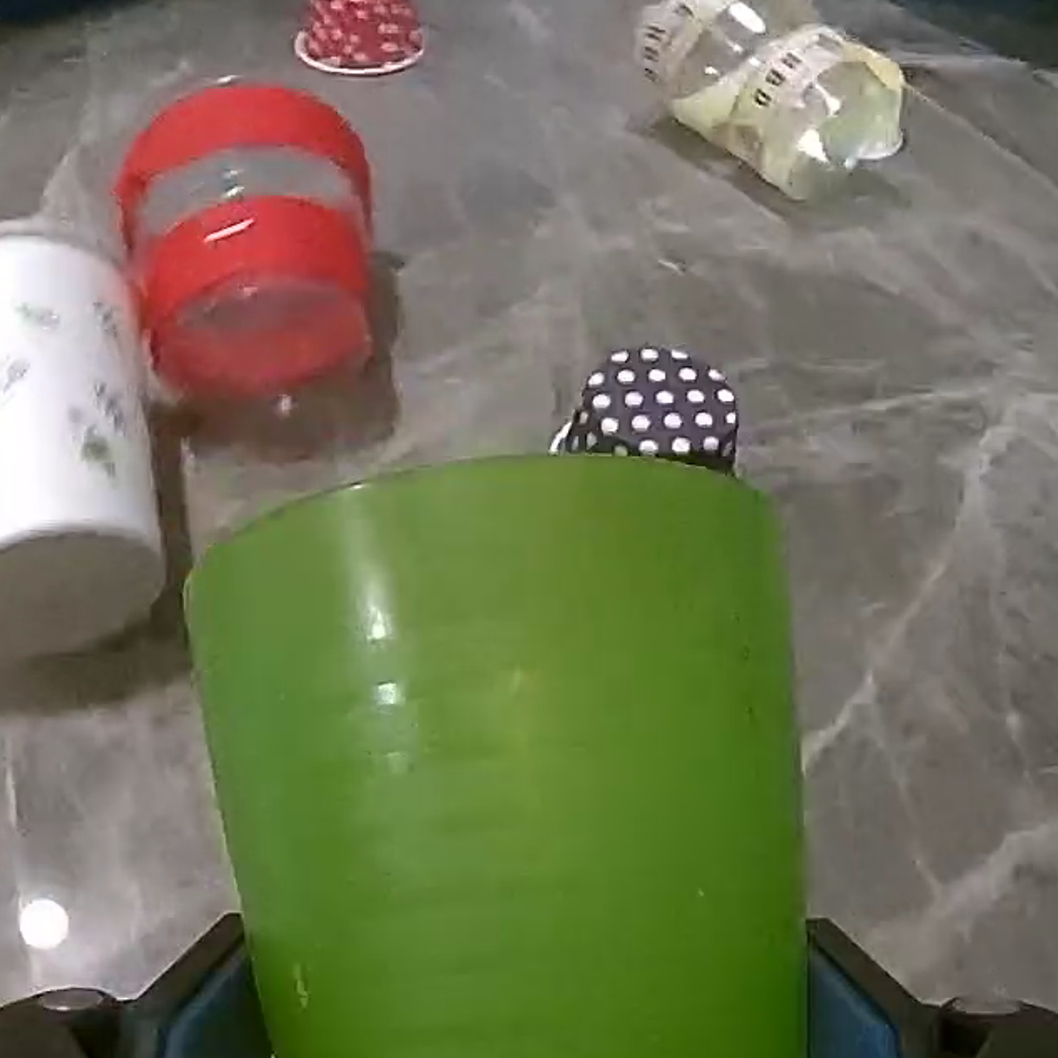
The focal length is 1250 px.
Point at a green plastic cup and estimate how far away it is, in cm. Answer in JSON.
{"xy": [492, 699], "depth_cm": 10.9}
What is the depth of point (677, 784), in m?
0.112
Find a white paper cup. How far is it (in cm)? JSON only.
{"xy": [9, 366], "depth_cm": 23.9}
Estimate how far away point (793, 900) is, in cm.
12.4
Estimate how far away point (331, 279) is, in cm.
28.1
